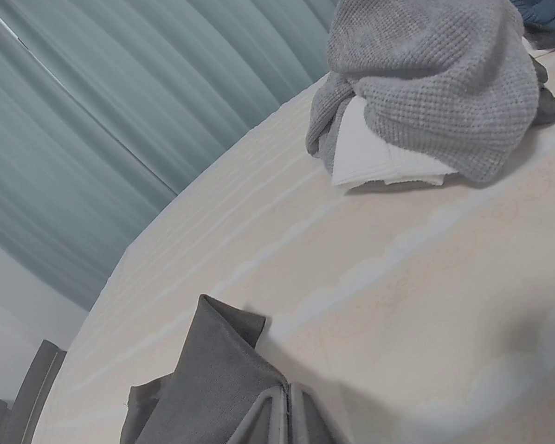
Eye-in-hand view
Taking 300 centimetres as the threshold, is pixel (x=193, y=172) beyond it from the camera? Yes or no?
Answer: no
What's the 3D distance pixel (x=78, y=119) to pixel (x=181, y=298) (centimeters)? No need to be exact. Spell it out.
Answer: one hundred forty-five centimetres
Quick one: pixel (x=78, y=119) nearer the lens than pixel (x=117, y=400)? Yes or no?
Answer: no
